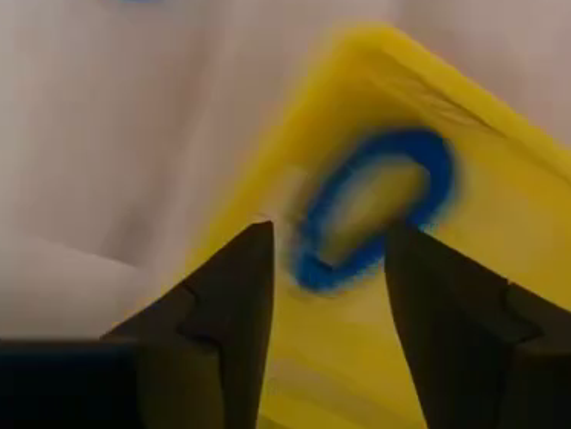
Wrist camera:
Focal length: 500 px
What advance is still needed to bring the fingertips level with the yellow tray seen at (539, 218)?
I'd say 5 cm.
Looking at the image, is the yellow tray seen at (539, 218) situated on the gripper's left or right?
Right, I think.
